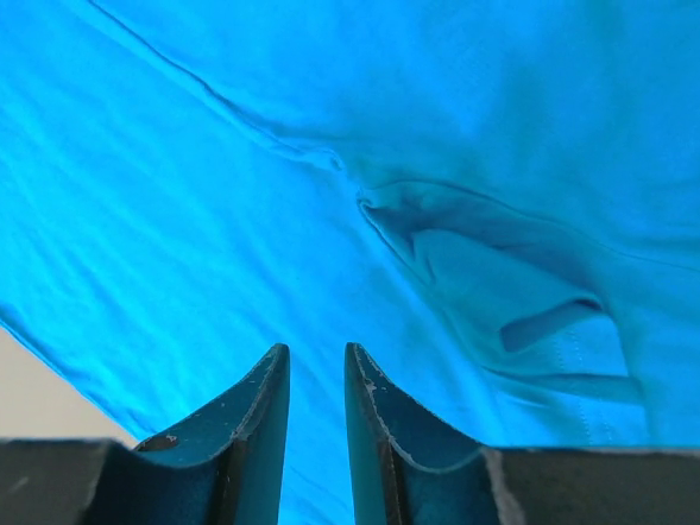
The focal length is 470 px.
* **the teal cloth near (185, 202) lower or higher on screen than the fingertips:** higher
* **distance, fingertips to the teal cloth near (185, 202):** 4 in
